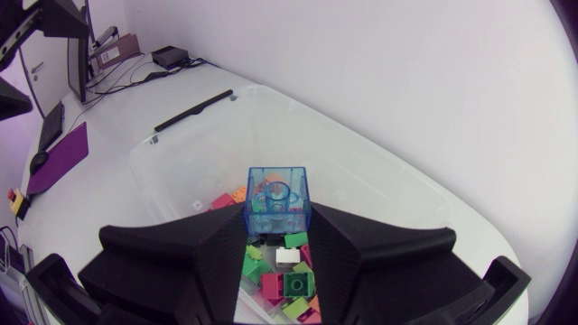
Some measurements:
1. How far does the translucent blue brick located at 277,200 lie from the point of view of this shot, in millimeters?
102 mm
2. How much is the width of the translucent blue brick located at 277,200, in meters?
0.032 m
